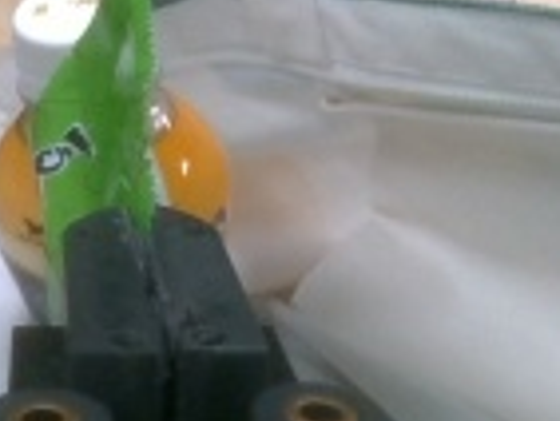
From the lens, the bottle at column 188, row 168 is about 20 centimeters away.
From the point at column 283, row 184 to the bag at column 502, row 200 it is 7 centimeters.
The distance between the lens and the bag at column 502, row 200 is 30 centimeters.
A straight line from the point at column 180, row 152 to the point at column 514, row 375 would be 16 centimeters long.
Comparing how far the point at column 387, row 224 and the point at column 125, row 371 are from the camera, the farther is the point at column 387, row 224.
